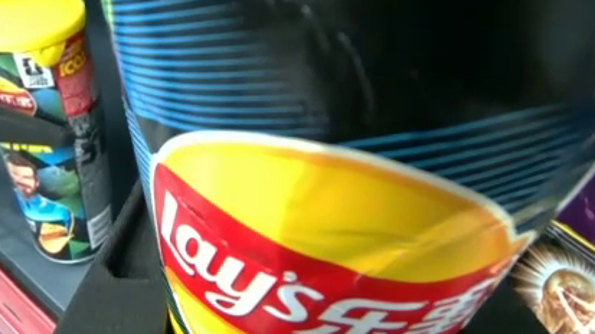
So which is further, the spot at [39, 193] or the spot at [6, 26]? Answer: Looks like the spot at [39, 193].
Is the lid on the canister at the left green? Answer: No, the lid on that canister is yellow.
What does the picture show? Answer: A dark Lay's container with blue stripes fills most of the close-up view, with a smaller printed canister with a yellow lid at the left and part of a colourful printed item at the right.
